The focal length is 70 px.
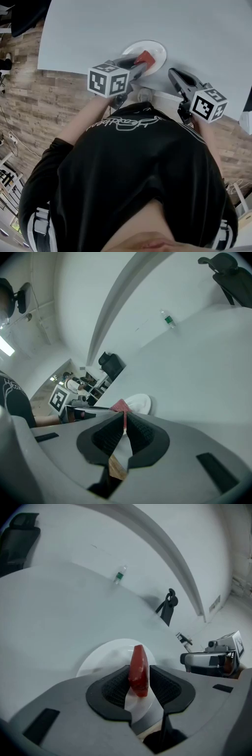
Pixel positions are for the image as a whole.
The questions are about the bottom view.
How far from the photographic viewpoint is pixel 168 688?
0.180 feet

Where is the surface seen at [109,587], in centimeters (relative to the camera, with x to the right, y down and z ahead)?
(-12.1, -28.8, 46.5)

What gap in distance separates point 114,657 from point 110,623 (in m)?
0.101

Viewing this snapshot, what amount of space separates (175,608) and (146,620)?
121.3 centimetres

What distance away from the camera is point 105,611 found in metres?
0.231

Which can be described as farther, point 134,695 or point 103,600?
point 103,600

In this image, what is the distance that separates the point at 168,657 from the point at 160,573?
39.38 inches

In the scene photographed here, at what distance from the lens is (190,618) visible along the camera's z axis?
1527 millimetres

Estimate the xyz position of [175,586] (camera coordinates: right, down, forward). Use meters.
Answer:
(0.720, -0.678, 0.868)

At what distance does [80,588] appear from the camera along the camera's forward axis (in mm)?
253

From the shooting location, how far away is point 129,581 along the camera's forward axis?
2.527 ft

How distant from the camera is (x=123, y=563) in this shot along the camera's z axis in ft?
2.070

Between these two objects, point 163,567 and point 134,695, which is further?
point 163,567

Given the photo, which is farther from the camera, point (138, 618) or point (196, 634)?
point (196, 634)

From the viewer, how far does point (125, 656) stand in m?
0.140

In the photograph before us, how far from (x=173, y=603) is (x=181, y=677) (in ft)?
3.299

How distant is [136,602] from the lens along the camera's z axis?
0.558 m
